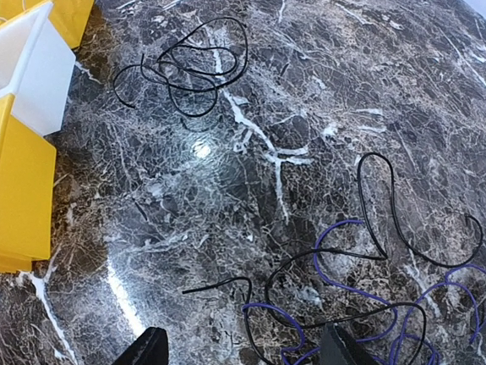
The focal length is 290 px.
Say someone nudges the white bin at [26, 58] straight toward the middle of the picture. Would it slide left or right? Return JSON.
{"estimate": "right"}
Which vertical line of a 3x3 composition grid lies closer to the yellow bin at [17, 157]: left or right? Return JSON.
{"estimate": "left"}
Which half of a mirrored copy of this photo contains the part of the white bin at [26, 58], right or left? Return JSON.
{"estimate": "right"}
